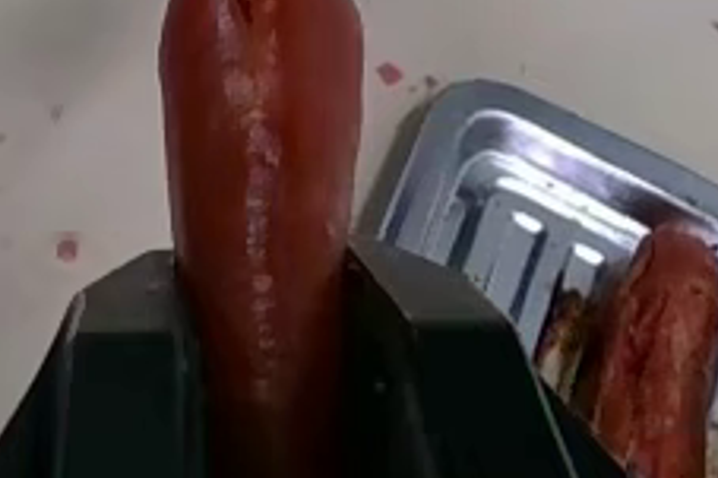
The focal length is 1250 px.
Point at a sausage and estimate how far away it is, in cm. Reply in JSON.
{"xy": [659, 340], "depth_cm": 19.9}
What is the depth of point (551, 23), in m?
0.252
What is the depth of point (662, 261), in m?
0.210
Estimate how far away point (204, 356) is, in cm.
8.5
